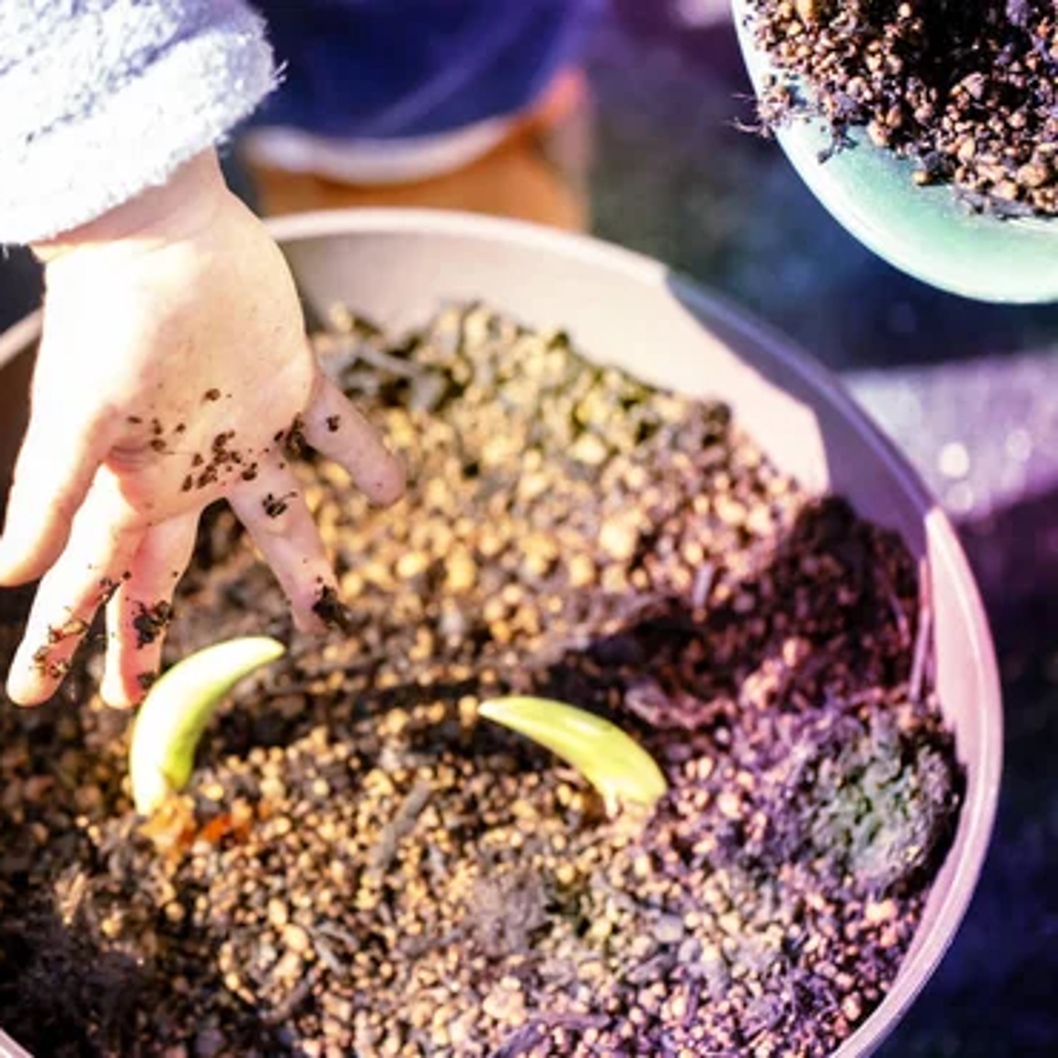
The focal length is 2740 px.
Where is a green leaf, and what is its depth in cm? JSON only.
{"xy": [584, 747], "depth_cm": 45.3}
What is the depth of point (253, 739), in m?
0.476
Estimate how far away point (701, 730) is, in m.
0.472
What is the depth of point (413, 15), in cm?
56.6
